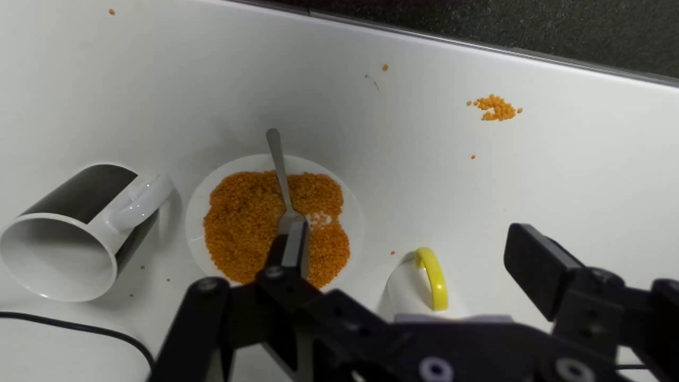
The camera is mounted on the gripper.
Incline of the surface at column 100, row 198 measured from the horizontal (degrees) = 90
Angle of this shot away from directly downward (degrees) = 28
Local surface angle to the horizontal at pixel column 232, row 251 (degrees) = 6
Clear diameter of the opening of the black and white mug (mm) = 80
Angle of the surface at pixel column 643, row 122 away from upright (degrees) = 90
